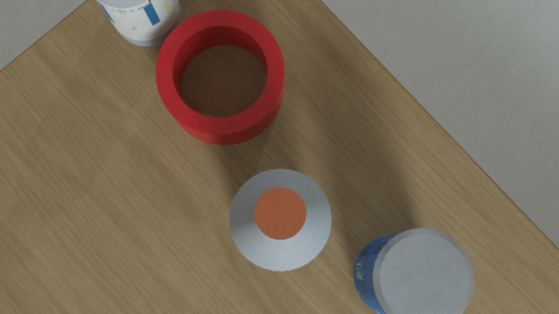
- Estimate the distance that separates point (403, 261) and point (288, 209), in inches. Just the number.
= 4
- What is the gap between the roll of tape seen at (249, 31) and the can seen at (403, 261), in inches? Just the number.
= 5
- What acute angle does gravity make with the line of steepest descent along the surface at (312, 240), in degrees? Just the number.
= 30
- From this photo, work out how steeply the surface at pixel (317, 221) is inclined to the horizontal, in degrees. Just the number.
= 60
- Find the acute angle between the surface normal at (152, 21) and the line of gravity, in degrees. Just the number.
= 90
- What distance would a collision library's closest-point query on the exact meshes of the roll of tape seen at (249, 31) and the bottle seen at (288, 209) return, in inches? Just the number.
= 2
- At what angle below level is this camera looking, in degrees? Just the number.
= 81
